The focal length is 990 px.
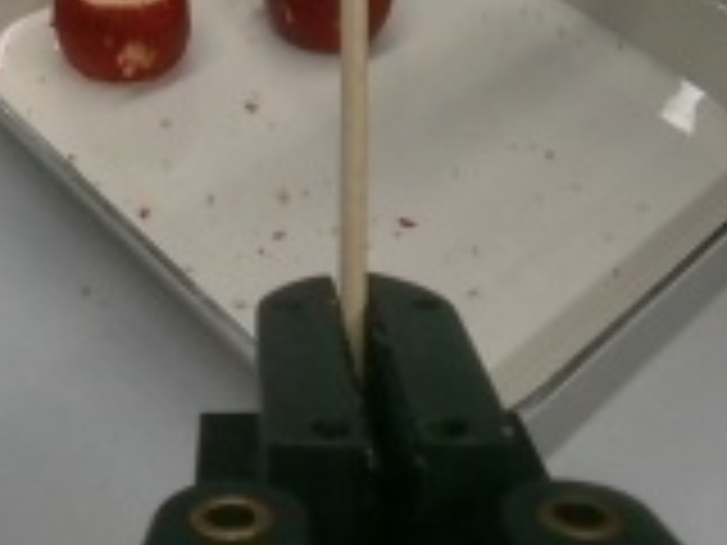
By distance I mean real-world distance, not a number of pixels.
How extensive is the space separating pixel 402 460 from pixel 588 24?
0.646 ft

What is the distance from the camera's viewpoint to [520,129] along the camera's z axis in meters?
0.223

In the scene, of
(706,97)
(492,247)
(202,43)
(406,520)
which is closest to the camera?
(406,520)

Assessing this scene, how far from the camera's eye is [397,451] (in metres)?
0.079

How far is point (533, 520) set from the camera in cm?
7.0

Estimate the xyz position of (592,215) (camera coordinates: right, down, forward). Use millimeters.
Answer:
(46, -11, 210)

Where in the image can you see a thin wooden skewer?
[352, 34]

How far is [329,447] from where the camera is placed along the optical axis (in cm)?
7.6

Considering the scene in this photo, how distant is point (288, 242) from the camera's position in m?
0.189

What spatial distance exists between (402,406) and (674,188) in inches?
6.13

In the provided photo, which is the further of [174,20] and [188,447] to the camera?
[174,20]

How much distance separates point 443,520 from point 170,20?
0.153 metres

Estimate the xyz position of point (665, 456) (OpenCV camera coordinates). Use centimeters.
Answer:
(5.2, 3.2, 17.9)

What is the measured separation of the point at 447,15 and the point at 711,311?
0.094m

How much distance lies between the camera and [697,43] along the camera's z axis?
0.242 metres

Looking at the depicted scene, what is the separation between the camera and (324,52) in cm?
22.5

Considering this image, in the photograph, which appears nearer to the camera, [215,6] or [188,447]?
[188,447]

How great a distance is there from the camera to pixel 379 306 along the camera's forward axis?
0.308ft
